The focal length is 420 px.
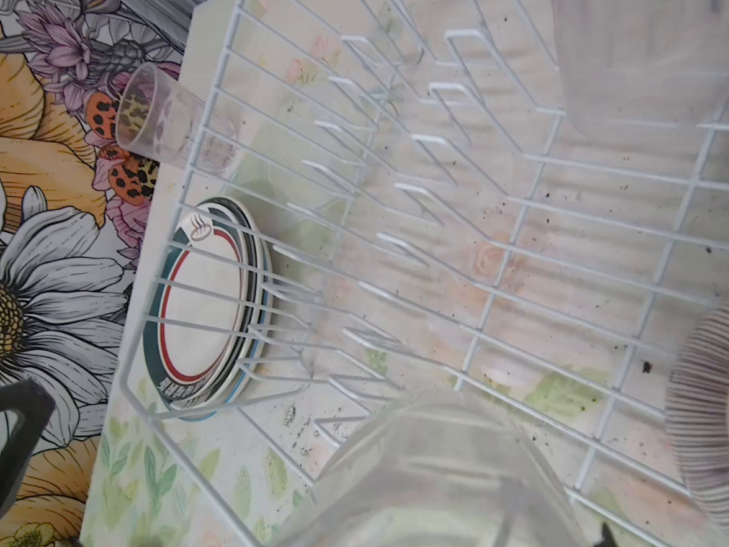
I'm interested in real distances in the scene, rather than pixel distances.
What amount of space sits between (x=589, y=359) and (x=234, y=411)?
33.5 centimetres

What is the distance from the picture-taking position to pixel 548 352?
228 mm

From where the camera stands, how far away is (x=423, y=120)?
0.342 meters

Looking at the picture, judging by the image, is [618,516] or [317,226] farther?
[317,226]

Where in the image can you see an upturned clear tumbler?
(646, 31)

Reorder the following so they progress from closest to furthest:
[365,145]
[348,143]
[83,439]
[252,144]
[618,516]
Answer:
[618,516] → [365,145] → [348,143] → [252,144] → [83,439]

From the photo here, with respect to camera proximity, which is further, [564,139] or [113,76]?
[113,76]

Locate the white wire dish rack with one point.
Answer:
(431, 192)

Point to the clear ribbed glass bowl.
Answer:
(431, 513)

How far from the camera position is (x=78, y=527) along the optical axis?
0.643 metres

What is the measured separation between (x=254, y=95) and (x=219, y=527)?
1.399 ft

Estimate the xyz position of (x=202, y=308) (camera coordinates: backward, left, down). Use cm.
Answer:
(-45.4, 15.8, 3.6)

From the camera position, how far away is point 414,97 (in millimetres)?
354

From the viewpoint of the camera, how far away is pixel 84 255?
652 millimetres

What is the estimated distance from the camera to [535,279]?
0.245 meters

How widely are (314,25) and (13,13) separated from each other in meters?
0.381

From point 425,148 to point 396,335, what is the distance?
0.132 meters

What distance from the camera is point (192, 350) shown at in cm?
44.5

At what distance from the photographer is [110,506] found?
54.8 centimetres

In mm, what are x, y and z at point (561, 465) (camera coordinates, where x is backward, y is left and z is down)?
(-208, -110, 100)
